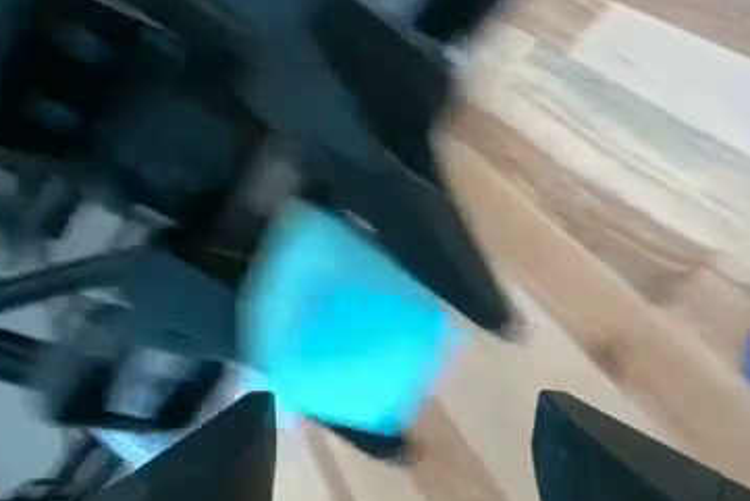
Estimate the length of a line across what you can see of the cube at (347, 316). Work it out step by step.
True span ≈ 4.0 cm
Opposite edges: (289, 410), (385, 257)
Span in pixels = √((385 − 289)² + (410 − 257)²) = 181 px
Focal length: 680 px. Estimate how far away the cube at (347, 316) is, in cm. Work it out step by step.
Distance = focal length × true span / span in pixels = 680 × 4.0 / 181 = 15.0 cm
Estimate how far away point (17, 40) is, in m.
0.139
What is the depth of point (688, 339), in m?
0.339
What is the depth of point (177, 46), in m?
0.166
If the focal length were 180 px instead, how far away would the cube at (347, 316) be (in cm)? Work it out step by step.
Distance = focal length × true span / span in pixels = 180 × 4.0 / 181 = 4.0 cm
